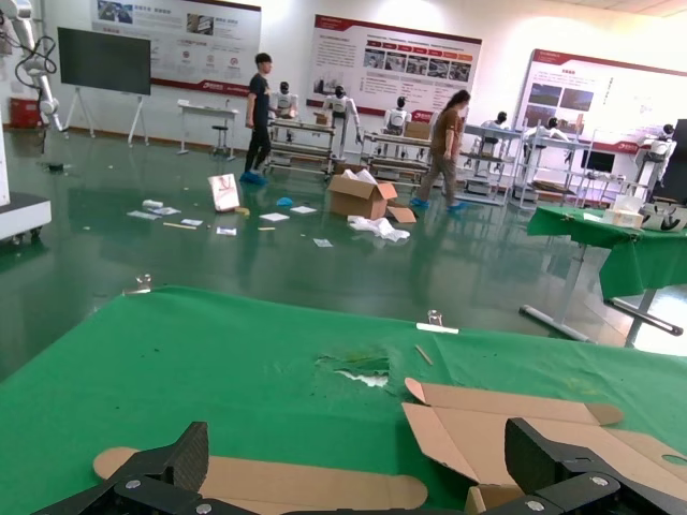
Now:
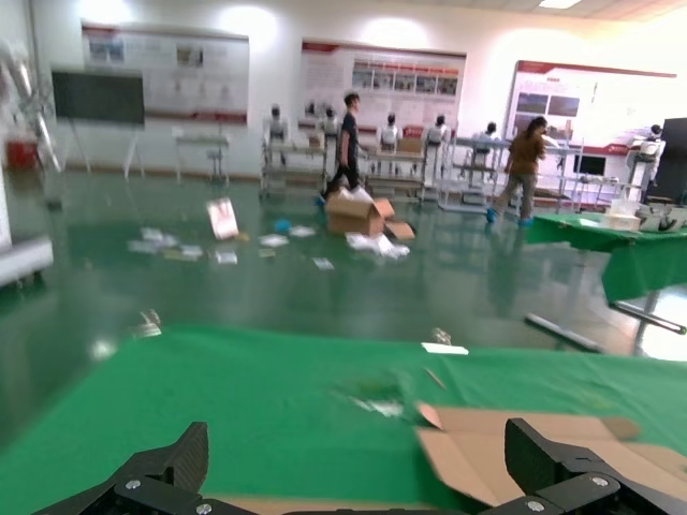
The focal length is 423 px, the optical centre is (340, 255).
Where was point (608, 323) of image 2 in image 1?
[602, 319]
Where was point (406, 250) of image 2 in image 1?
[406, 234]
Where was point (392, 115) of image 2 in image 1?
[402, 98]
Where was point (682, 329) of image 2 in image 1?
[674, 330]
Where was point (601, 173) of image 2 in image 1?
[609, 170]
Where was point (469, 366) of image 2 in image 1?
[459, 346]
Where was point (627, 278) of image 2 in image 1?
[625, 275]
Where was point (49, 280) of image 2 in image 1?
[47, 242]
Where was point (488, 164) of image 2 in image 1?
[496, 154]
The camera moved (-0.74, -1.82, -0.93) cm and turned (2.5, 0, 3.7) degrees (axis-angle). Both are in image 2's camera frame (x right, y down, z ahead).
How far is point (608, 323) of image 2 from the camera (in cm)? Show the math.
Same point in image 1: (602, 319)
Lens distortion: small
Corrected for the turn = (602, 319) rotated by (-2.5, 0, -3.7) degrees = (608, 321)
Shift in y = 321 - 323 = -2 px, too small to triangulate
Depth: about 299.1 cm
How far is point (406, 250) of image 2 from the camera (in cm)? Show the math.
Same point in image 1: (406, 234)
Lens distortion: small
Corrected for the turn = (406, 234) rotated by (-2.5, 0, -3.7) degrees = (405, 248)
Shift in y = 248 - 250 = -2 px, too small to triangulate
Depth: about 433.3 cm
